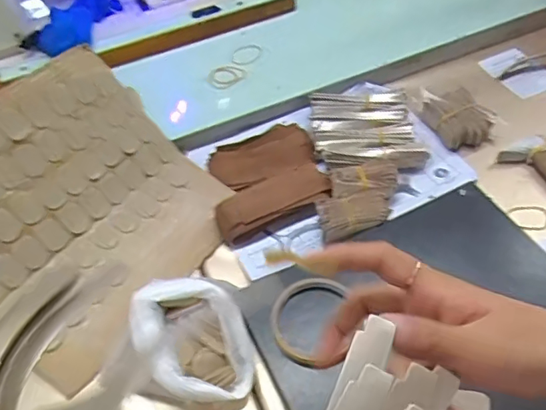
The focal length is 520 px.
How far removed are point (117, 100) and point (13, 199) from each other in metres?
0.163

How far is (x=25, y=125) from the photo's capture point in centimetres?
55.1

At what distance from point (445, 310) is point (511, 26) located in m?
0.639

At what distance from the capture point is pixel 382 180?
0.583m

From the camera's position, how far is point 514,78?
2.430 ft

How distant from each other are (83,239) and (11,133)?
0.133 meters

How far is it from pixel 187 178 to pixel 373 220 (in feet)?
0.746

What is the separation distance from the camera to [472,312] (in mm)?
263

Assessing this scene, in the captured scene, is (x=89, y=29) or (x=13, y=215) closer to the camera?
(x=13, y=215)

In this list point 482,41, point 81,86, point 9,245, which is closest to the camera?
point 9,245

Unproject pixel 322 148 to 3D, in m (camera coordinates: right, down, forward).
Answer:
(0.060, -0.069, 0.632)

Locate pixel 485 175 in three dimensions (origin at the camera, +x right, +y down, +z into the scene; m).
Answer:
(0.252, -0.035, 0.614)

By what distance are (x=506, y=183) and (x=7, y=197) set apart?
0.550 m

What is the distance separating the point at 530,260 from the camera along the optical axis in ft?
1.727

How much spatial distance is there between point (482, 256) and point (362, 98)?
26.0cm

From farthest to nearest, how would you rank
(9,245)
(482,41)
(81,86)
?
(482,41) > (81,86) > (9,245)

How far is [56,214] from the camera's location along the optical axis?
1.818 feet

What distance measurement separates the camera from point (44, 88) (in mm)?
568

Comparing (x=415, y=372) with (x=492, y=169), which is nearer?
(x=415, y=372)

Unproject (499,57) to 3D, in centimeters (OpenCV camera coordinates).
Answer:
(33.1, -21.6, 75.7)

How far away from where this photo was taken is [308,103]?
2.239 feet

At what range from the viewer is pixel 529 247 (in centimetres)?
53.6

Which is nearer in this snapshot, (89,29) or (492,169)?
(492,169)
